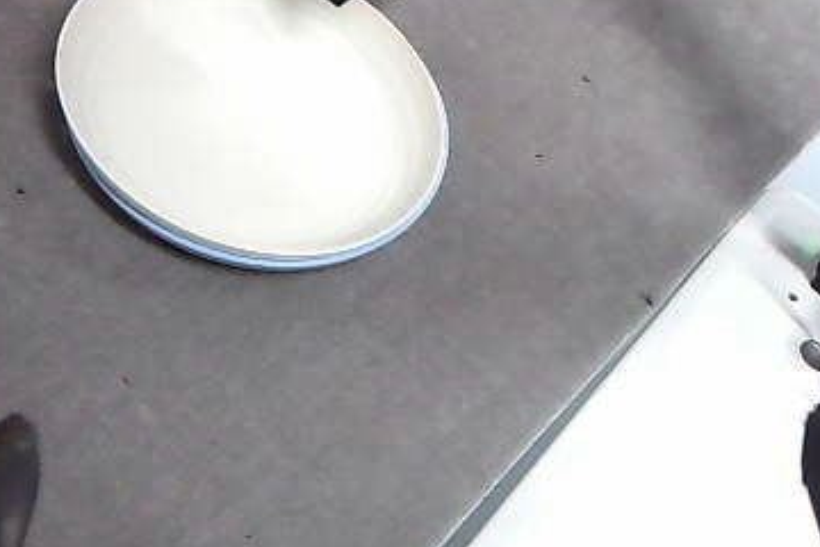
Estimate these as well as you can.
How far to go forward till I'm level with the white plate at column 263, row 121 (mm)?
427
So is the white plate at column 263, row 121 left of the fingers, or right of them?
left
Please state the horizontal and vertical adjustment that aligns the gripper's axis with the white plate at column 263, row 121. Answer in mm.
left 88 / down 88
